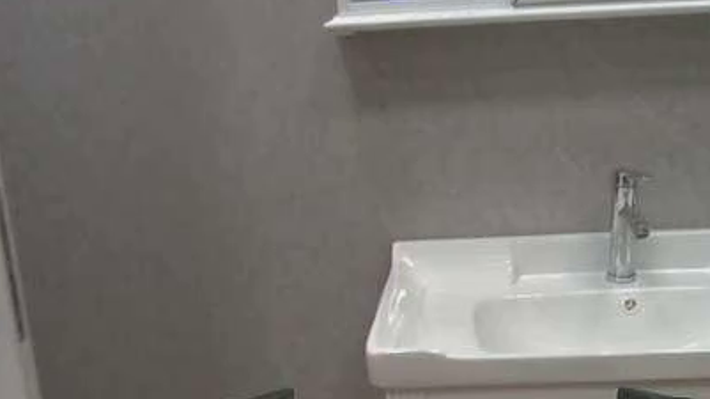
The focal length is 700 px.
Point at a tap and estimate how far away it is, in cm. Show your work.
Position in the image: (627, 224)
Opposite edges: (625, 282), (635, 170)
Size in the image = √((635 - 625)² + (282 - 170)²) = 112 px
Real size ≈ 18.9 cm
Distance from the camera = focal length × real size / size in the image = 700 × 18.9 / 112 = 118.1 cm
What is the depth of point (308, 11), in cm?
116.5
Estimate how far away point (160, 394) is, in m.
1.326
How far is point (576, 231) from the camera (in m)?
1.233
